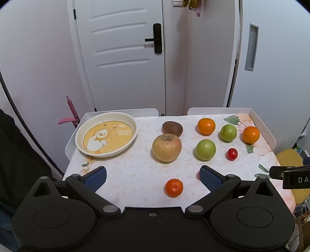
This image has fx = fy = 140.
Of the two, the small mandarin at pixel (174, 187) and the kiwi at pixel (171, 128), the one nearest the camera is the small mandarin.
Measured point to point, point (167, 84) and the kiwi at pixel (171, 128) are 1.014 metres apart.
From the look of it, point (167, 84) is 1.330 metres from the camera.
The yellow duck dish at pixel (128, 133) has a depth from the camera of 0.453 metres.
Seen from the camera, point (128, 197) lies at a depth of 0.300 metres.
